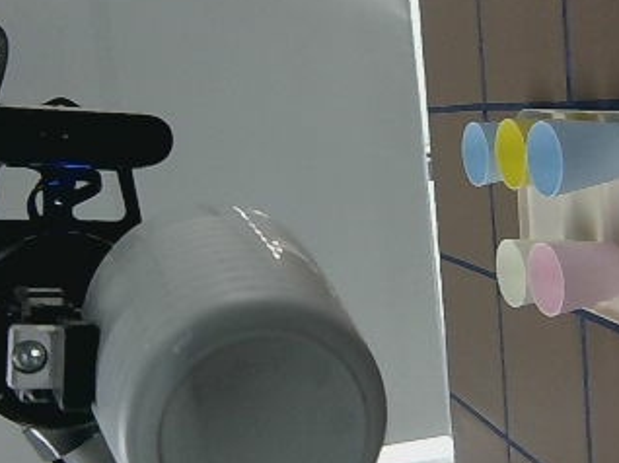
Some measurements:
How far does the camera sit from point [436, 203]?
147.7 cm
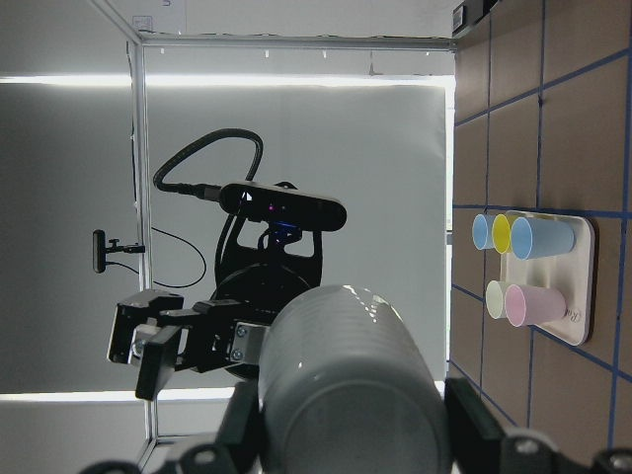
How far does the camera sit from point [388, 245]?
219.9 cm
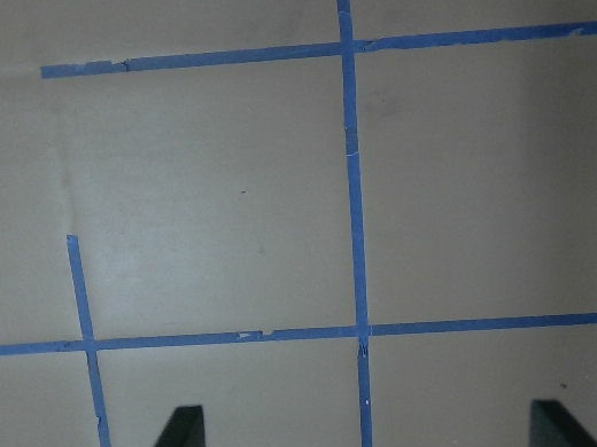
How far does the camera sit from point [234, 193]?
45.7 cm
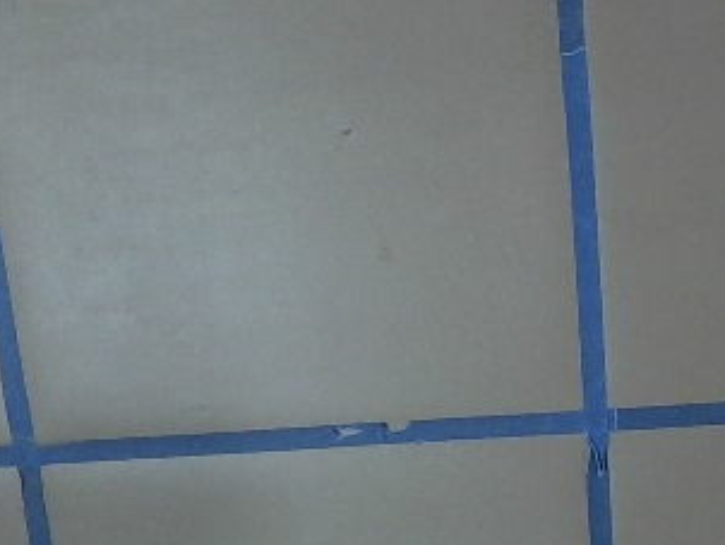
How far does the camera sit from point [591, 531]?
49.0 cm
